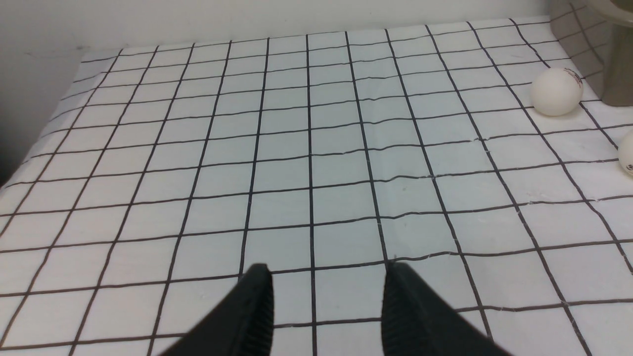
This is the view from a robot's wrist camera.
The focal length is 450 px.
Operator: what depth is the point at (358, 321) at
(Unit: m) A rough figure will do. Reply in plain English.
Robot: About 0.26 m.
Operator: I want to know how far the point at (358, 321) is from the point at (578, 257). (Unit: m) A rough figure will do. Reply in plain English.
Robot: Roughly 0.14 m in a straight line.
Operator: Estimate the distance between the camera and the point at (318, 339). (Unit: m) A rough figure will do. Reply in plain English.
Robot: Looks like 0.26 m.
